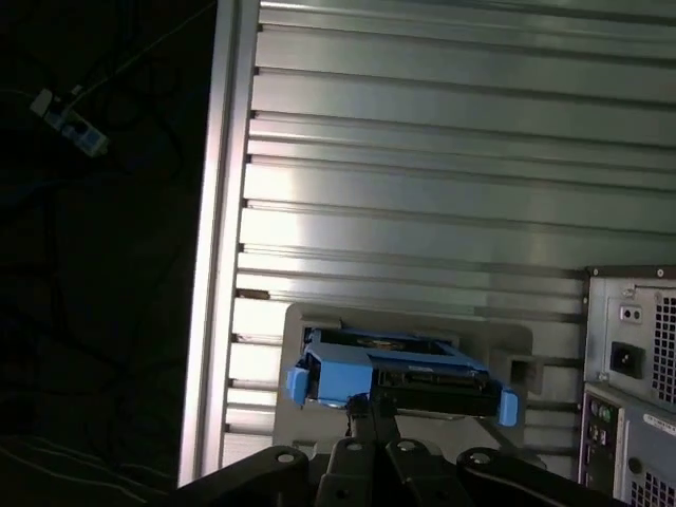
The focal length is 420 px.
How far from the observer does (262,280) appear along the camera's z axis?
0.37 meters

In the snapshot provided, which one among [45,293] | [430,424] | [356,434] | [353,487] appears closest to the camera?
[353,487]

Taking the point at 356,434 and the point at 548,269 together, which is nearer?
the point at 356,434

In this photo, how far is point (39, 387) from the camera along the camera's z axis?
1157 mm

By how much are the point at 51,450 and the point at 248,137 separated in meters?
1.26

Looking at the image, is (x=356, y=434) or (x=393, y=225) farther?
(x=393, y=225)

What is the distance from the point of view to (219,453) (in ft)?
1.19

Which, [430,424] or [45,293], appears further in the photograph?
[45,293]

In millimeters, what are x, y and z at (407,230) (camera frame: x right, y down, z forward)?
(61, -25, 370)

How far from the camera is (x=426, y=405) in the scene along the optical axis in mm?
214

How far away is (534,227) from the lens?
0.37 m

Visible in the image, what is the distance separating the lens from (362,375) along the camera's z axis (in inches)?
8.26

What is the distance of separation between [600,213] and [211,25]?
3.896ft

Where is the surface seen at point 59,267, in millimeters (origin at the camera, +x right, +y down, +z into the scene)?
(-774, 25, 1152)

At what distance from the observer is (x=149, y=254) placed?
116.3 centimetres

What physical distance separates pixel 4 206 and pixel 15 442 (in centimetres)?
66.0

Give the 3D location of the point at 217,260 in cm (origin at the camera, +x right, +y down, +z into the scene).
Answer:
(-10.8, 0.1, 37.3)

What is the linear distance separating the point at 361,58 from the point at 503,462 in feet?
1.15

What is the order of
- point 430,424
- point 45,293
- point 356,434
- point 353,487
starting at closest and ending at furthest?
1. point 353,487
2. point 356,434
3. point 430,424
4. point 45,293

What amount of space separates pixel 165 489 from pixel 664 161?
1.35 metres

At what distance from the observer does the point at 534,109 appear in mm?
373

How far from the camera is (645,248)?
37.2cm

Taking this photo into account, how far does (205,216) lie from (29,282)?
108.3 centimetres
